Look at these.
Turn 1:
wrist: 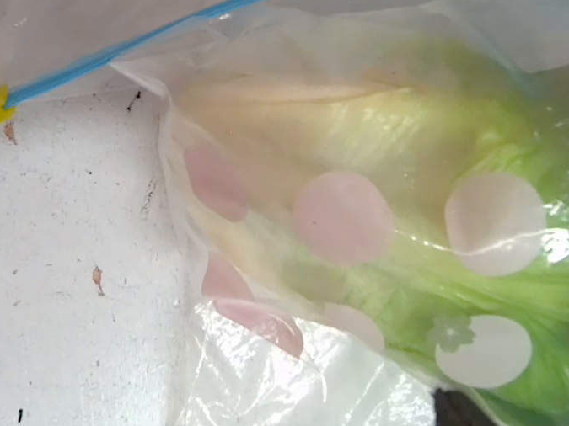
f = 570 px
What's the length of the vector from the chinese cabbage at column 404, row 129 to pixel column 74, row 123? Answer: Best guess: 12.6 cm.
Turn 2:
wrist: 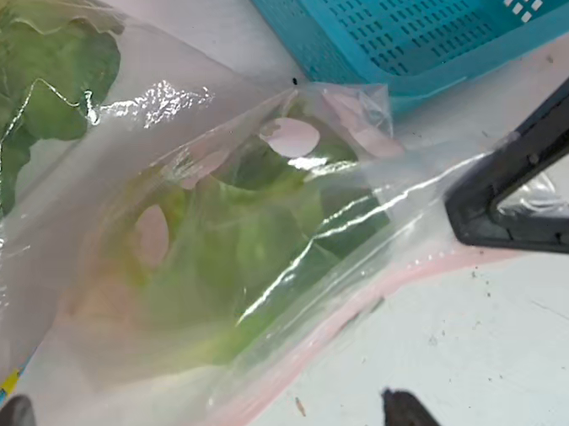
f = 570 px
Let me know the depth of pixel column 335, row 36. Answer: Looks like 34.4 cm.
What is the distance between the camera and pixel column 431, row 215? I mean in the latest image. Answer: About 20.6 cm.
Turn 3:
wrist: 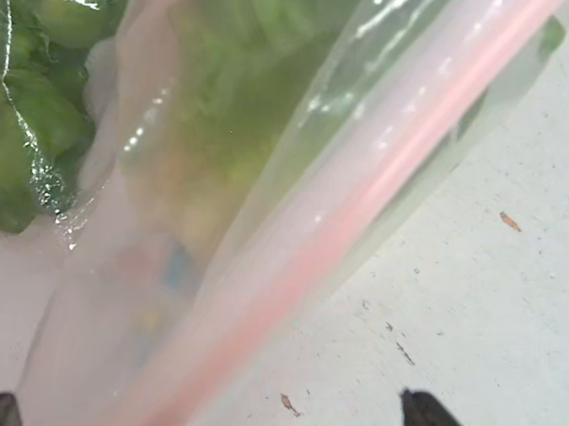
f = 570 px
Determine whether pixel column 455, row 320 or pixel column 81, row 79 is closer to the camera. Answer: Pretty sure it's pixel column 455, row 320.
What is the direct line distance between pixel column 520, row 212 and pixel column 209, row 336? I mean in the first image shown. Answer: Around 13.1 cm.
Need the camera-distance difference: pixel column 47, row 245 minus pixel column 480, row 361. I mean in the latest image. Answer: I'd say 6.5 cm.
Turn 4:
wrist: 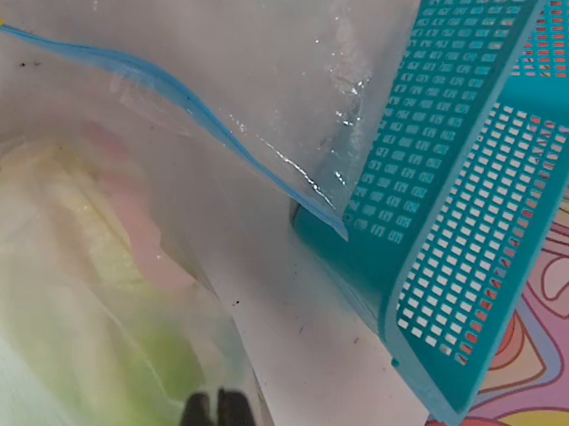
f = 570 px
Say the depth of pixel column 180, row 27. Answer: Its depth is about 28.6 cm.
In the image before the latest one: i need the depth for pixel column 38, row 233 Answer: Estimated at 32.2 cm.
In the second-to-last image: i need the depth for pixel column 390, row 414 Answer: Maybe 26.2 cm.
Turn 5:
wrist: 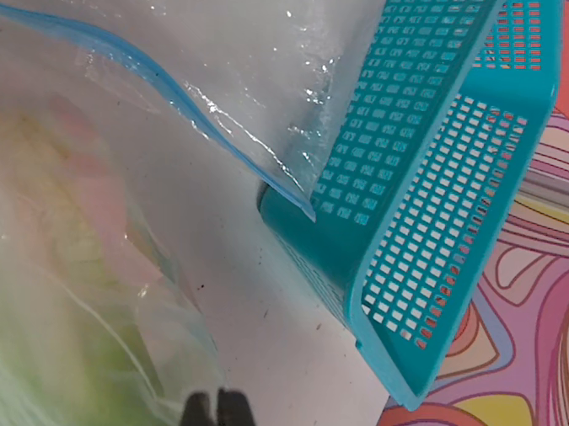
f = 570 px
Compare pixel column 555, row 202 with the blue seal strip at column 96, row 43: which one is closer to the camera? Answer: The closer one is the blue seal strip at column 96, row 43.
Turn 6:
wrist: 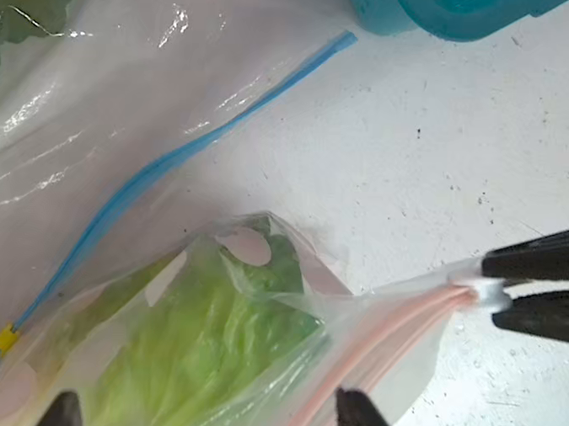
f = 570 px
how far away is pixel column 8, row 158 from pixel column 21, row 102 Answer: Approximately 3.3 cm.
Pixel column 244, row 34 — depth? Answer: Depth: 35.7 cm.
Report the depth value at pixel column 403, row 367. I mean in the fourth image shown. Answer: It's roughly 39.2 cm from the lens.
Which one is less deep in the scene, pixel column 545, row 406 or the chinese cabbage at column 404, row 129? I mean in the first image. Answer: Pretty sure it's the chinese cabbage at column 404, row 129.
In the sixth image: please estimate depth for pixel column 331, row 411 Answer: Approximately 16.2 cm.
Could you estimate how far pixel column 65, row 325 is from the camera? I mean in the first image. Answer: Depth: 21.7 cm.
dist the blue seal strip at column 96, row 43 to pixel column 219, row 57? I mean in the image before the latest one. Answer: Estimated: 9.4 cm.
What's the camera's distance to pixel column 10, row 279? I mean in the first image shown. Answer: About 20.9 cm from the camera.
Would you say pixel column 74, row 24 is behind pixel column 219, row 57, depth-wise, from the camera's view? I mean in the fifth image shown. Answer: Nope
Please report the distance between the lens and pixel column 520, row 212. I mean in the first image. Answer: Looks like 15.0 cm.
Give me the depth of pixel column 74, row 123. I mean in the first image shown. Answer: It's about 20.9 cm away.
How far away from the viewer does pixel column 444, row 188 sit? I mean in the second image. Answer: Estimated at 20.9 cm.
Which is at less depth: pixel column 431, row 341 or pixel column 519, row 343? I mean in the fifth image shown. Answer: Pixel column 431, row 341 is in front.
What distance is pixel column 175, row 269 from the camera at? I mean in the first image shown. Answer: 22.8 cm from the camera.
